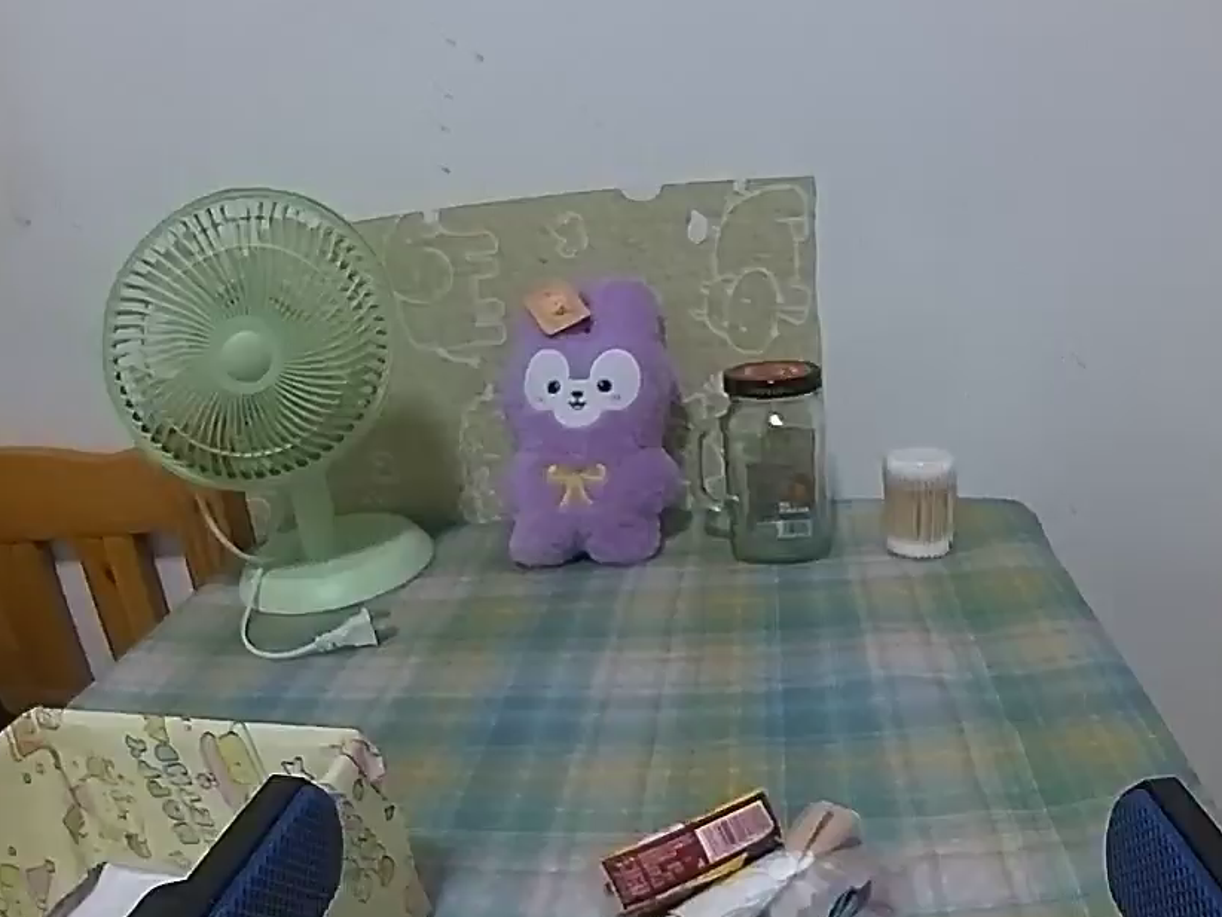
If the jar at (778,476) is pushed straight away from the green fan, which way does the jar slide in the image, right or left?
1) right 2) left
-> 1) right
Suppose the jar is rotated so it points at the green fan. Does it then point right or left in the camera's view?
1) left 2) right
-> 1) left
